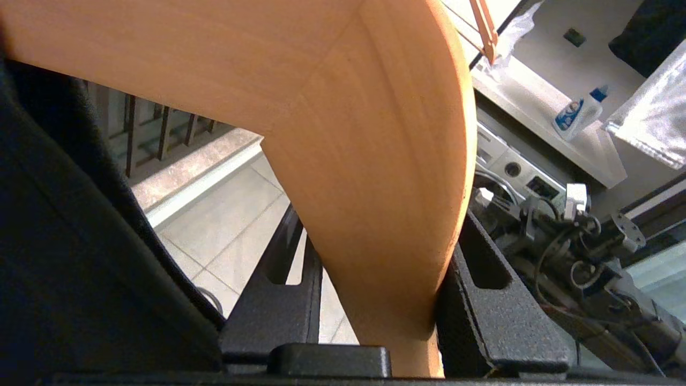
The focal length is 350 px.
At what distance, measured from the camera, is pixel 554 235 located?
1.579 ft

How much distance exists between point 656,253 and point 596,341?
84.7cm

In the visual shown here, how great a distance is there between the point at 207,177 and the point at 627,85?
1.80m

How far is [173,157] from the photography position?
3.920 feet

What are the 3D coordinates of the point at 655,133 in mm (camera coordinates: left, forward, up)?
(-565, 627, 113)

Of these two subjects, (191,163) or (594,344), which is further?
(191,163)

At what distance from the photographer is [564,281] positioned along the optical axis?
19.30 inches

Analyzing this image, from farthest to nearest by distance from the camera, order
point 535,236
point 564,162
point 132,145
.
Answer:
point 564,162 → point 132,145 → point 535,236

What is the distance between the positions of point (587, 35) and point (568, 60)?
10.9 cm

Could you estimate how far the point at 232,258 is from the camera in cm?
148.1

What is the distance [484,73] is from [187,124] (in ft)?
3.59

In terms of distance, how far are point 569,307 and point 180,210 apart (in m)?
1.17

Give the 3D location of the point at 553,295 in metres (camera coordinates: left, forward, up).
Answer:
(-0.308, 0.505, -0.144)

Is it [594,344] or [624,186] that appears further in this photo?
[624,186]

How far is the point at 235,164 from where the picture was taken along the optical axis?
147.2 cm

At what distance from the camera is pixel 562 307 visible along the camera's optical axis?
19.97 inches

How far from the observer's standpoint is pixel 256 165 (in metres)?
1.74

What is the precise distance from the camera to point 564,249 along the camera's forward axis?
1.558 ft

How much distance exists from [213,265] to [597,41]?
1.84 m

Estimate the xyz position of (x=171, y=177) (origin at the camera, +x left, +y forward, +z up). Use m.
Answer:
(0.566, 1.159, 0.064)

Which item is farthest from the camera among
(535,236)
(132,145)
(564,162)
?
(564,162)

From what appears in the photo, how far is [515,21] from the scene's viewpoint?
1.32m

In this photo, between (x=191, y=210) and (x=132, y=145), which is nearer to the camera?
(x=132, y=145)
